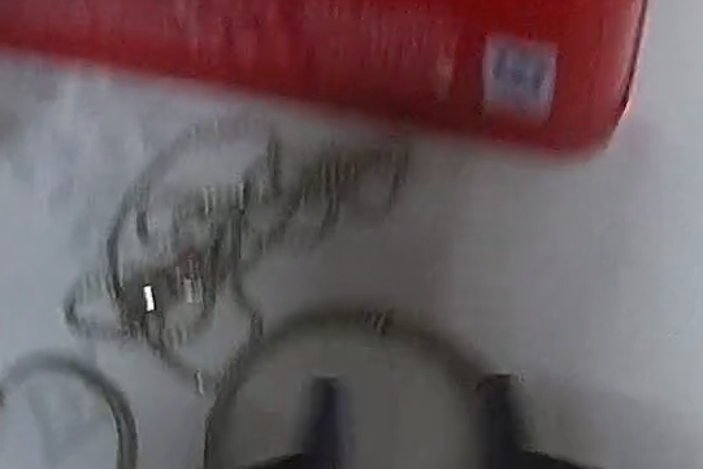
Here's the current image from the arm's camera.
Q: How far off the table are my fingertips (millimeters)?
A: 36
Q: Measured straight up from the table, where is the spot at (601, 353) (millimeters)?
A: 0
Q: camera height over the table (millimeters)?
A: 166
